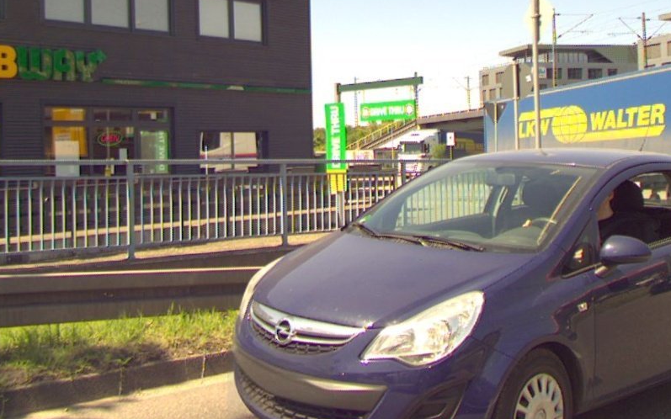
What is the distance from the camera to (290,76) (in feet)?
75.8

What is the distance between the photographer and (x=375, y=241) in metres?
4.48

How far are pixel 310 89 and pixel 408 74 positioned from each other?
18.4 feet

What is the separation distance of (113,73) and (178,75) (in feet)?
6.24

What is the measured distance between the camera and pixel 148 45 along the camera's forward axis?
19406 mm

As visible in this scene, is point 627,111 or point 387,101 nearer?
point 387,101

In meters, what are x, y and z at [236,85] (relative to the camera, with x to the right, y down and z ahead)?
(-2.58, -3.12, 21.48)

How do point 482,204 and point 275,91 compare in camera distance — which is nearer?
point 482,204

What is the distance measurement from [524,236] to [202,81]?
57.0ft

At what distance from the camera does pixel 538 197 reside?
5.81 metres

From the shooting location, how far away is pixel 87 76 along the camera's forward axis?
18.0 meters

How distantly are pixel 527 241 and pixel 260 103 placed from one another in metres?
18.5

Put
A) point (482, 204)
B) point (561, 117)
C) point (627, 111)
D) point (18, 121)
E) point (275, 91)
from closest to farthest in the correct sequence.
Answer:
point (482, 204)
point (18, 121)
point (275, 91)
point (627, 111)
point (561, 117)

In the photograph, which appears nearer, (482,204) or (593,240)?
(593,240)

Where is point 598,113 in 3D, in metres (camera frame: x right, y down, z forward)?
(8.84, -3.18, 28.99)

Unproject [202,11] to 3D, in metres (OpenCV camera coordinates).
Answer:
(-3.40, -4.87, 20.86)

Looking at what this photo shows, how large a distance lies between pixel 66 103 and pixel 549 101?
19366 millimetres

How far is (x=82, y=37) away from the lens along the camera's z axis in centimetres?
1810

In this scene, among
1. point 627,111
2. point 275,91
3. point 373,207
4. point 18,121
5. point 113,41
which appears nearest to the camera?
point 373,207

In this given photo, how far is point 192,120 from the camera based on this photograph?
67.1 ft

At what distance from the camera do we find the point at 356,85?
19341 mm

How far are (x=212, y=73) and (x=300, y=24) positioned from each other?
3594 mm

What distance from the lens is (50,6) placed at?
1762cm
